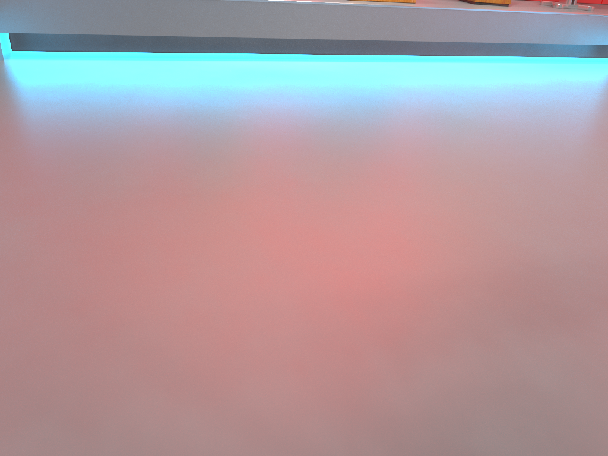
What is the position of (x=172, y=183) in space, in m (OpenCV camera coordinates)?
(-0.27, -0.09, 1.09)

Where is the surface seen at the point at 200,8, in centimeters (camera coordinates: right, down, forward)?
(-42, -89, 214)

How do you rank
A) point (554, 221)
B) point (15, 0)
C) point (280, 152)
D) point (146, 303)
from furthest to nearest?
point (15, 0) > point (280, 152) > point (554, 221) > point (146, 303)

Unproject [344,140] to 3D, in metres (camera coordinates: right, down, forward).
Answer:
(0.11, -0.24, 1.41)

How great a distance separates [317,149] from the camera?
1.33 m

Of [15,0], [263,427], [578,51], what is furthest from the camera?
[578,51]

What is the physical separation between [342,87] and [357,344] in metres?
1.46

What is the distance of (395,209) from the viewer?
3.44ft

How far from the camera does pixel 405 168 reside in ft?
4.11

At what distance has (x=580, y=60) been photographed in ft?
9.66

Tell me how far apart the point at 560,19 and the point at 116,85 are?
2213 millimetres

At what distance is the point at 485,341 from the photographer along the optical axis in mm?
700

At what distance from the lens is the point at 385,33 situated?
2.43 meters

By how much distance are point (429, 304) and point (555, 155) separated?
0.88m

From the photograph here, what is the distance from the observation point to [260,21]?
223cm

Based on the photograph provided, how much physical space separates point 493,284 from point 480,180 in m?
0.45

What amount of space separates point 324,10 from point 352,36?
179mm

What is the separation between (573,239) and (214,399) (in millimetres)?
741

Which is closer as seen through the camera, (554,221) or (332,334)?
(332,334)

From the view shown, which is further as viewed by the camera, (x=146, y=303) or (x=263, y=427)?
(x=146, y=303)

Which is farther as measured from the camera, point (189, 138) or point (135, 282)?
point (189, 138)

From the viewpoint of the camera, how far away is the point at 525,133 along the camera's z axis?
1.58 metres

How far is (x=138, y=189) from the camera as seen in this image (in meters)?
1.05
